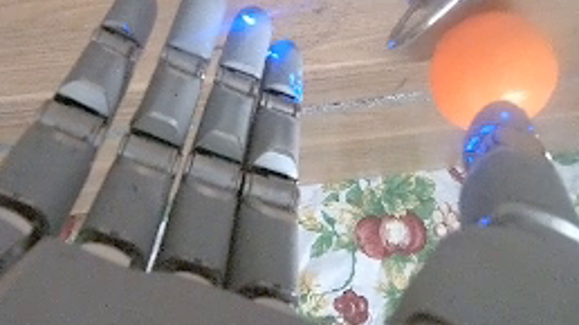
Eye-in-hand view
[request] Is the surface at 335,93 nearer than 20 cm to the camera or not? (Y/N)
[reply] N
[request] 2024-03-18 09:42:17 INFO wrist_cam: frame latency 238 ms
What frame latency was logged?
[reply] The logged frame latency was 238 ms.
[request] The orange located at 494,66 or the surface at 357,198: which one is farther away from the camera?
[reply] I think the surface at 357,198.
[request] What margin of depth does the surface at 454,140 have over the surface at 342,54?
[reply] The surface at 454,140 sits 23.4 cm further back.
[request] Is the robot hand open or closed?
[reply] The robot hand is open.
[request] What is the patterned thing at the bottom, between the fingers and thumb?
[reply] It is a cloth with a floral print.
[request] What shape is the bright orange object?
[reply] Round, like a ball
